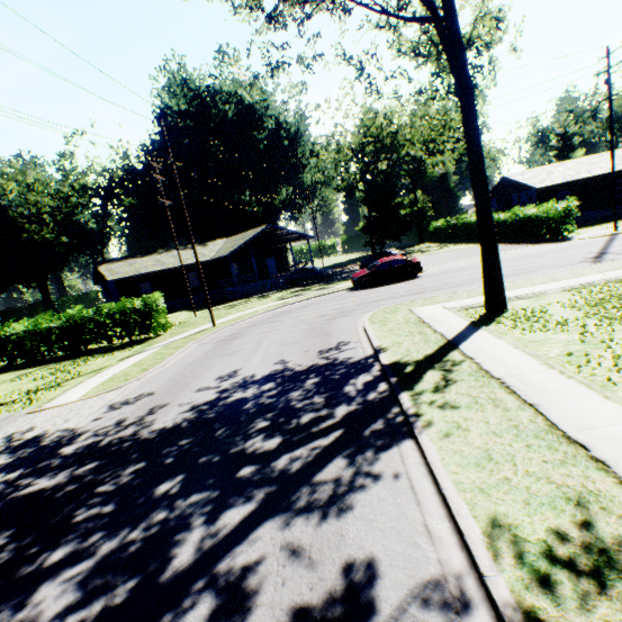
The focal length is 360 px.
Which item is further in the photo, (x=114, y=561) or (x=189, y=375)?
(x=189, y=375)

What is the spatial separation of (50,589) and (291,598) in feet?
11.0

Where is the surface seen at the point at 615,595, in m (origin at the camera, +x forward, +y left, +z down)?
(3.29, -2.72, 2.56)

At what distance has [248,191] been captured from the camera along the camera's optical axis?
53.3 metres

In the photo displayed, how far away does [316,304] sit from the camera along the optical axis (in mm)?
22852

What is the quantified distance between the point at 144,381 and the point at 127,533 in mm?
8754

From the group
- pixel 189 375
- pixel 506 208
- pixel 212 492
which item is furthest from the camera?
pixel 506 208

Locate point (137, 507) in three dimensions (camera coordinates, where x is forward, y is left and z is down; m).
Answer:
(5.95, 2.95, 3.36)

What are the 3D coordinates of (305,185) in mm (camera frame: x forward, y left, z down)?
(68081, 1199, -23563)

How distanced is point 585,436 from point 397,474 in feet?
9.25

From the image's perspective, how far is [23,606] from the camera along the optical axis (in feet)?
14.4

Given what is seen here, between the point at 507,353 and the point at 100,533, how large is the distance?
30.3 feet

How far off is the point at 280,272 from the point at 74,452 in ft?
123

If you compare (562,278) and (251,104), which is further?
(251,104)

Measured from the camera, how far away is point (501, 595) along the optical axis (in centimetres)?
345

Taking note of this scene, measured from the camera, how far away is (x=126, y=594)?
4.31m

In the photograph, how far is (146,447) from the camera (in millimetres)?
8078

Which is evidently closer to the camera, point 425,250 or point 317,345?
point 317,345

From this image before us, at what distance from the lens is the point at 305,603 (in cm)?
382

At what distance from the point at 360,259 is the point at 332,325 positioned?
4120 cm

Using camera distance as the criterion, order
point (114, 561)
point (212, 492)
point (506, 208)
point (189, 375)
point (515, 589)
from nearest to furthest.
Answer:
point (515, 589)
point (114, 561)
point (212, 492)
point (189, 375)
point (506, 208)

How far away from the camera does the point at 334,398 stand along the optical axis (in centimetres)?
871

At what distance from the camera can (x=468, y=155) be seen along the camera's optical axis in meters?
12.2
